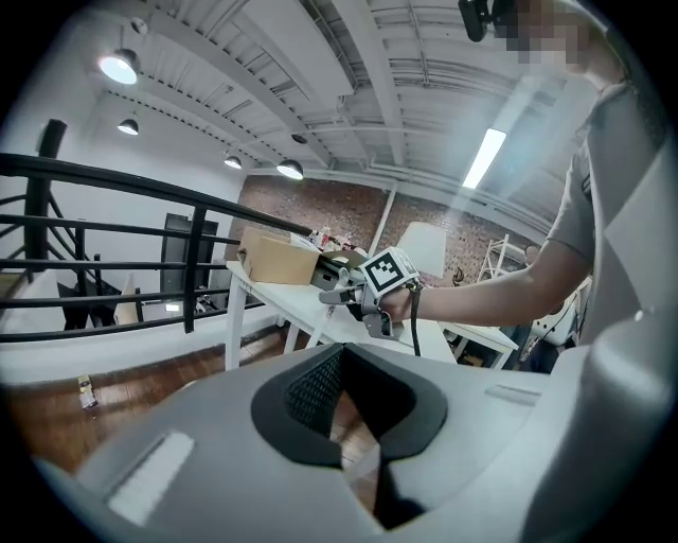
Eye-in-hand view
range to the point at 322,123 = 95.7 inches.
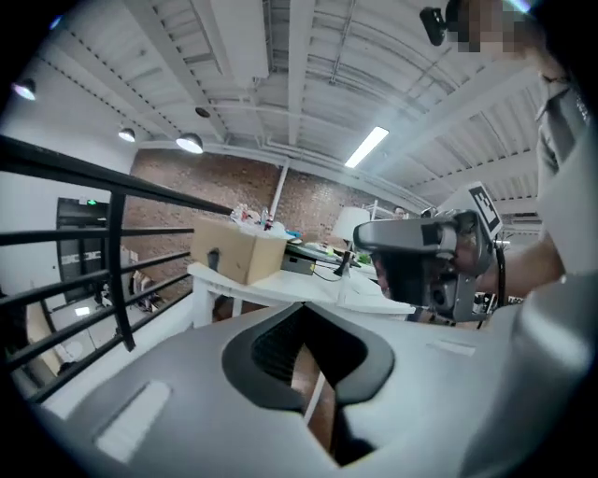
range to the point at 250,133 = 119.1 inches.
